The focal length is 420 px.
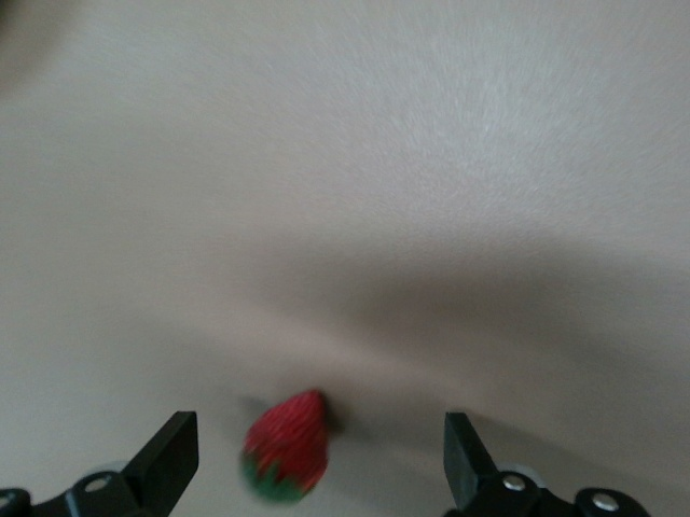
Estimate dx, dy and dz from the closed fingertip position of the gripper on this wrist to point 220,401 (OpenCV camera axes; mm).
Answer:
(-43, -5, 8)

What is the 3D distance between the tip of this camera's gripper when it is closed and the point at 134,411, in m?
0.09

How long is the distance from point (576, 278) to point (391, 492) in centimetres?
10.3

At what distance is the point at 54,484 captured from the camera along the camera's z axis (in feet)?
0.68

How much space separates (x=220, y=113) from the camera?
0.15m

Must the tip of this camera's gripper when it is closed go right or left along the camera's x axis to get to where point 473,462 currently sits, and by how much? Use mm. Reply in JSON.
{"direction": "right", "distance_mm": 45}

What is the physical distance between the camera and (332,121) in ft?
0.47

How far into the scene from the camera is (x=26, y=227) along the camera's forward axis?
18.8cm

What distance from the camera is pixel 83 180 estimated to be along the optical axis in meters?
0.18

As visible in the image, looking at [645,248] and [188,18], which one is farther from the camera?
[188,18]

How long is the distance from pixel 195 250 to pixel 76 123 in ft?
0.25

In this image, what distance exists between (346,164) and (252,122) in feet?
0.13

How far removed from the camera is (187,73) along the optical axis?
0.15m

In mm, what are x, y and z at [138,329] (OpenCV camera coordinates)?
(-90, 28, 179)

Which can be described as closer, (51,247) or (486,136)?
(486,136)

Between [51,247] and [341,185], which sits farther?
[51,247]

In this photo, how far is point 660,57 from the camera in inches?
4.56

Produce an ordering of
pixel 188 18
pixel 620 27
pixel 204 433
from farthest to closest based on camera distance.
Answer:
pixel 204 433 > pixel 188 18 > pixel 620 27

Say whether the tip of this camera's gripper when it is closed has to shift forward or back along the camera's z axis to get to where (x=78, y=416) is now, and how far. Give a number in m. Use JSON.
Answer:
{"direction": "forward", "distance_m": 0.032}

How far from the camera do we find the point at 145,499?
0.365 feet

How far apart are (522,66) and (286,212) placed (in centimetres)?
9.0

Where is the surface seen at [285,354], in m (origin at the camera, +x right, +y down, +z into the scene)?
(-0.024, 0.035, 0.161)

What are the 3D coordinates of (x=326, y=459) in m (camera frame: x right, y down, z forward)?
(-0.008, 0.073, 0.156)

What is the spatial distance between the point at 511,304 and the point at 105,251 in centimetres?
16.4

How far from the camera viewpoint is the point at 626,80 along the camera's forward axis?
119mm

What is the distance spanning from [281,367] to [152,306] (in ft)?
0.20

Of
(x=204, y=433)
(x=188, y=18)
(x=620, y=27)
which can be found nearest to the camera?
(x=620, y=27)
